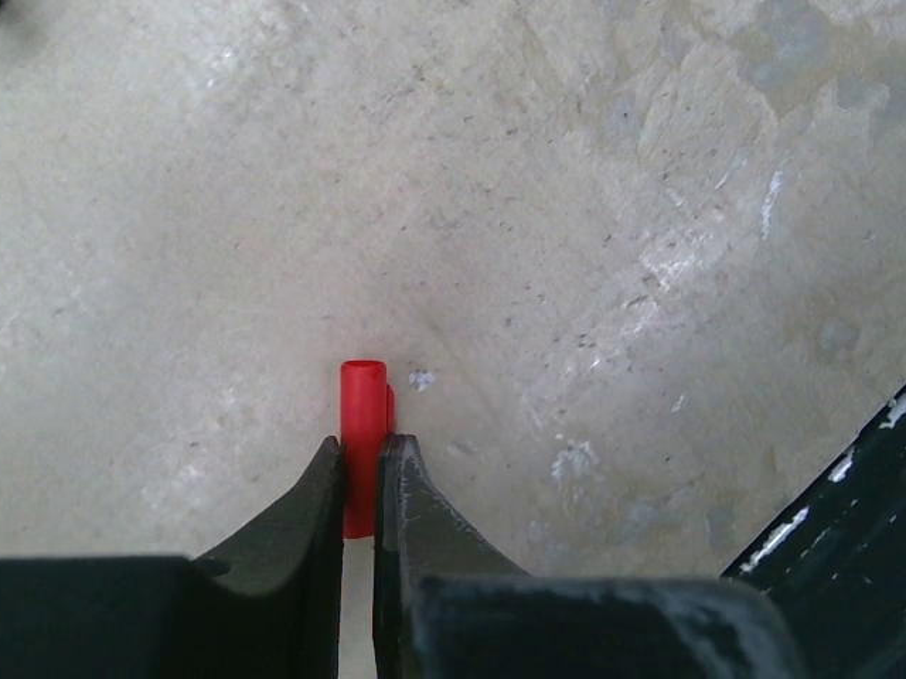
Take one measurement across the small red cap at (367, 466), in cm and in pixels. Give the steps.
True size ≈ 4.2 cm
Opposite edges: (367, 360), (367, 536)
Size in pixels = 536 - 360 = 176 px
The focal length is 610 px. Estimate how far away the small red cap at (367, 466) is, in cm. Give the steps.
Depth = focal length × true size / size in pixels = 610 × 4.2 / 176 = 14.6 cm
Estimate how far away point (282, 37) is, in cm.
14.7
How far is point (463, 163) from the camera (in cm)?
15.1
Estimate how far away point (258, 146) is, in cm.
14.9
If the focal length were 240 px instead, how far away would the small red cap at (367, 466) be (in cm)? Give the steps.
Depth = focal length × true size / size in pixels = 240 × 4.2 / 176 = 5.7 cm
